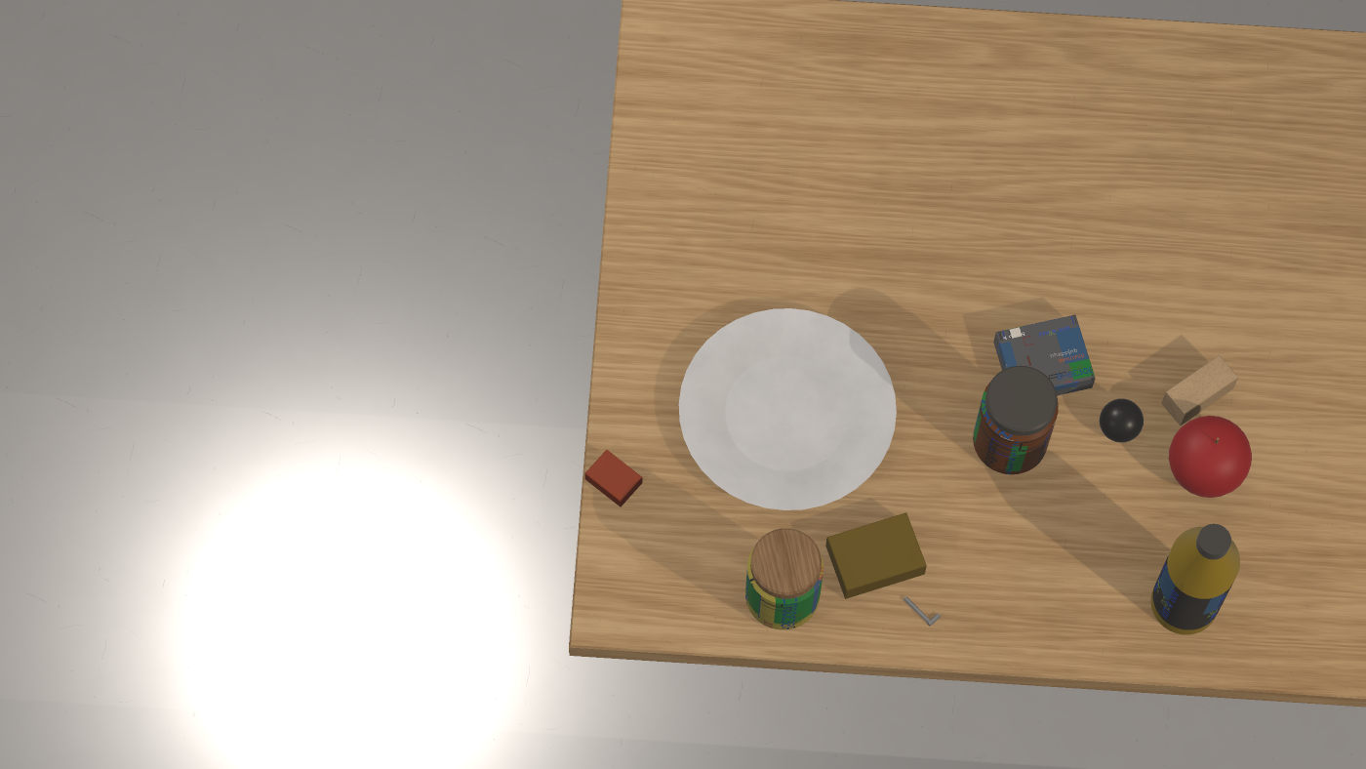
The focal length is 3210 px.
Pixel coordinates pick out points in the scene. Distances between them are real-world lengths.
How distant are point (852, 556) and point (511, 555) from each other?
91.8cm

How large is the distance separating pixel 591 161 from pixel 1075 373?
1.124 metres

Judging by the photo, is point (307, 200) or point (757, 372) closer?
point (757, 372)

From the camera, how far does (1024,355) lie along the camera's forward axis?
3.130m

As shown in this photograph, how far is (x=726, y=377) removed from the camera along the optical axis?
314.0 centimetres

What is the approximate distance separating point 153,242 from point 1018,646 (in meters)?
1.468

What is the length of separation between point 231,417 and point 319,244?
255 mm

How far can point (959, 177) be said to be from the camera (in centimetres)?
323.3

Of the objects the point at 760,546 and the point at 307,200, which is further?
the point at 307,200

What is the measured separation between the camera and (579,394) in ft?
13.025

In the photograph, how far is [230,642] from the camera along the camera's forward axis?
384.5 centimetres

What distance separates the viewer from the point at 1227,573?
292.8cm

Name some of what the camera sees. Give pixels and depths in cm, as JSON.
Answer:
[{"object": "jar", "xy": [783, 579], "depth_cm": 296.0}, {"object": "ball", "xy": [1121, 421], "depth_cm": 308.9}]

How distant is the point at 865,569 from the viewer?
9.991 feet

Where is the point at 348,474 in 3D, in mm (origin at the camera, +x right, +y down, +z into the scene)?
(-410, 111, 3928)

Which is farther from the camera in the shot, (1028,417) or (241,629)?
(241,629)

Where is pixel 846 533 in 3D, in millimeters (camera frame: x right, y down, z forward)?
(156, 142, 3059)

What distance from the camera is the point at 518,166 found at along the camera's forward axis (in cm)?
408.9
